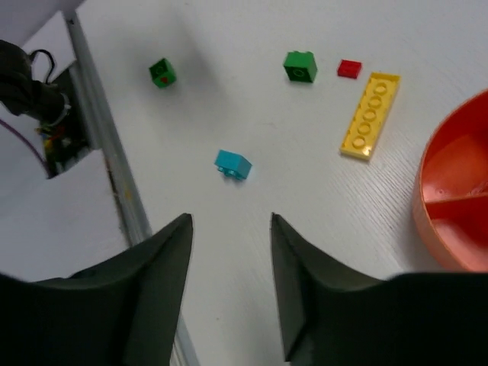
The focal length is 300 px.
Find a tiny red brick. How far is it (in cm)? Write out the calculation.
Location: (349, 69)
Edge pixels: (338, 67), (359, 70)
Size in the image = sqrt((359 - 338)^2 + (70 - 67)^2) = 21 px
True size: about 2.4 cm
Depth = focal length * true size / size in the image = 300 * 2.4 / 21 = 34.3 cm
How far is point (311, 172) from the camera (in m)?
0.333
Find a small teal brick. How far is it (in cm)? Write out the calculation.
Location: (232, 164)
Edge pixels: (216, 159), (248, 170)
Size in the image = sqrt((248 - 216)^2 + (170 - 159)^2) = 34 px
True size: about 4.0 cm
Depth = focal length * true size / size in the image = 300 * 4.0 / 34 = 35.3 cm
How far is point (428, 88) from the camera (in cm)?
30.7
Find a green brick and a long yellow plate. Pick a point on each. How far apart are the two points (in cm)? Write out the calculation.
Green brick: pixel (299, 64), depth: about 34.3 cm
Long yellow plate: pixel (380, 91), depth: about 32.0 cm
Offset across the image: about 9.1 cm
Depth offset = 34.3 - 32.0 = 2.3 cm
Distance = sqrt(offset across the image^2 + depth offset^2) = sqrt(9.1^2 + 2.3^2) = 9.4 cm
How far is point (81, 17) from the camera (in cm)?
63.9
